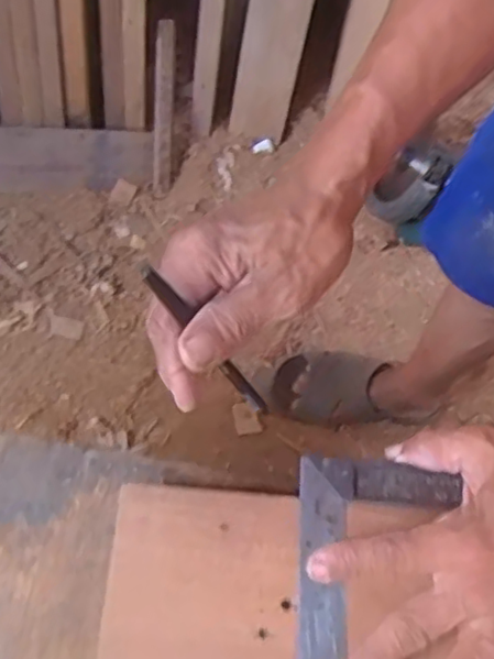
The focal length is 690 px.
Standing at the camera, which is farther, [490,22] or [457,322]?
[457,322]

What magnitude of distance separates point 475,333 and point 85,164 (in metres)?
0.70

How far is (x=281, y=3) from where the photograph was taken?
111.1 centimetres

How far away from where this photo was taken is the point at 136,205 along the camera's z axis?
47.27 inches

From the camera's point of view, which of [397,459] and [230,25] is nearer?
[397,459]

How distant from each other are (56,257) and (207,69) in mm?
444

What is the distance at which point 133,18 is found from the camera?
1.08 m

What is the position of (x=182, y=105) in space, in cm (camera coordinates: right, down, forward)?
(-12.6, -43.6, 129.5)

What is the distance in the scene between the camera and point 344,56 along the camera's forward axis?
1248mm

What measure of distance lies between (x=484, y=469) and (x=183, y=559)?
181mm

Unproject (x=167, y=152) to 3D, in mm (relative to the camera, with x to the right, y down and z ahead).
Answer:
(-139, -311, 1177)

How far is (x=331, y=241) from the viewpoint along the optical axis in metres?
0.35

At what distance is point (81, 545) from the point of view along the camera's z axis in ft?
1.47

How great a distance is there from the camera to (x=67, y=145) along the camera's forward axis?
3.794 feet

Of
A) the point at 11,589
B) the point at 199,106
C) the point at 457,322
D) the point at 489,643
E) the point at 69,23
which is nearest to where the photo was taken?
the point at 489,643

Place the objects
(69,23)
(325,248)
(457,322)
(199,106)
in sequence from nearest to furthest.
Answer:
(325,248) < (457,322) < (69,23) < (199,106)

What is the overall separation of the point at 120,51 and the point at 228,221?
926 millimetres

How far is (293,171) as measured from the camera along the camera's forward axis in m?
0.36

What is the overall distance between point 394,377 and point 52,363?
0.53 metres

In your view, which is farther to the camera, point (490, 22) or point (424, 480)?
point (424, 480)

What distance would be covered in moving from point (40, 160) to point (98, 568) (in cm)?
87.1

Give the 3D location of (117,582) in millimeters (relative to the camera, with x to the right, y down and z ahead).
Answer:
(-75, 144, 409)

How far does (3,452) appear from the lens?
462mm
